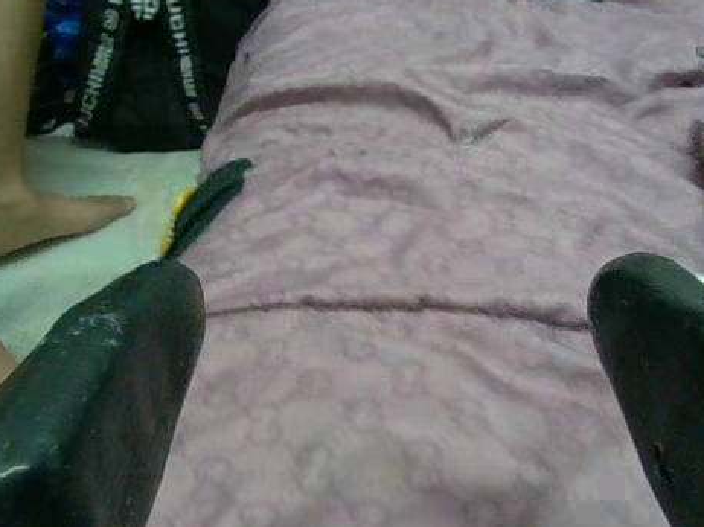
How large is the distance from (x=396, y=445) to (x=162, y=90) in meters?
0.926

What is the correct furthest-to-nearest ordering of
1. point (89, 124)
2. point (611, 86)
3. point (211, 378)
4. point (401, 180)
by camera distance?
point (89, 124) > point (611, 86) > point (401, 180) > point (211, 378)

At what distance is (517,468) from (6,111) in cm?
78.5

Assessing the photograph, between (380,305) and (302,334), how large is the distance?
33 millimetres

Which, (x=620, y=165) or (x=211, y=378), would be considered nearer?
(x=211, y=378)

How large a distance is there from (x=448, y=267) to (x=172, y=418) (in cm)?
18.9

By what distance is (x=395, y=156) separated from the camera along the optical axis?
1.106ft

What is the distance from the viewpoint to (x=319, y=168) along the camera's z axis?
0.334 meters

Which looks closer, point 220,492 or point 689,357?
point 689,357

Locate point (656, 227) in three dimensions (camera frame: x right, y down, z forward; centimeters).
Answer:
(13.9, -1.6, 28.2)

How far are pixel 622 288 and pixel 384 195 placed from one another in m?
0.226

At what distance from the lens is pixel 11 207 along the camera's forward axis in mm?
813

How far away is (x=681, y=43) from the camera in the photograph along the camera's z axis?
470mm

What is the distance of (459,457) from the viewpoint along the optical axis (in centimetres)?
19.0

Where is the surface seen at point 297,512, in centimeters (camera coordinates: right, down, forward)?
(-1.6, 7.2, 18.1)

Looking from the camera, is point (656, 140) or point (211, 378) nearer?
point (211, 378)

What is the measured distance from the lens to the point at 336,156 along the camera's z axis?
13.51 inches

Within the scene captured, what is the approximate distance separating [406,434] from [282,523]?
1.83 inches

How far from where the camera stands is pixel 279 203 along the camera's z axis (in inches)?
12.53

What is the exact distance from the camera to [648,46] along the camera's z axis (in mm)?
468

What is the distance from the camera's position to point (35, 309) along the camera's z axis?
826 millimetres

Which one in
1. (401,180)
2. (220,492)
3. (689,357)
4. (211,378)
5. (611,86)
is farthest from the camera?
(611,86)

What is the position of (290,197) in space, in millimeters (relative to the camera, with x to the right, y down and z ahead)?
(-32, -34, 321)
